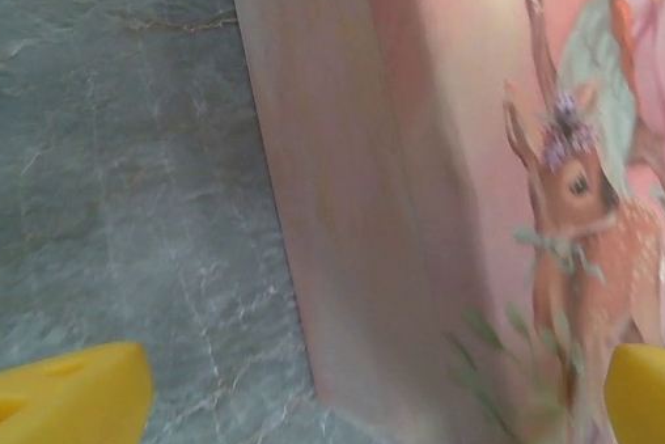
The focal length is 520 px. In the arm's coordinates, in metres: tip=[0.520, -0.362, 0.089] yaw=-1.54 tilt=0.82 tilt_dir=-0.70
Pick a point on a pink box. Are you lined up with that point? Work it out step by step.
Pink box: pixel (524, 64)
Going straight down, the gripper lands at: (244, 323)
Error right in the image ≈ 0.020 m
Error up in the image ≈ 0.054 m
Image right, in the arm's axes = (cos(yaw), sin(yaw)) = (cos(-1.54), sin(-1.54)) = (0.031, -1.000)
Image up, in the arm's axes = (-sin(yaw), cos(yaw)) = (1.000, 0.031)
Move = error right * image right + error up * image up = 0.020 * (0.031, -1.000) + 0.054 * (1.000, 0.031) = (0.055, -0.018) m
New position = tip + move = (0.520, -0.362) + (0.055, -0.018) = (0.575, -0.380) m
Distance to move = sqrt(0.055^2 + (-0.018)^2) = 0.058 m
Lined up (within 0.02 m)? 0.058 >= 0.02, so no
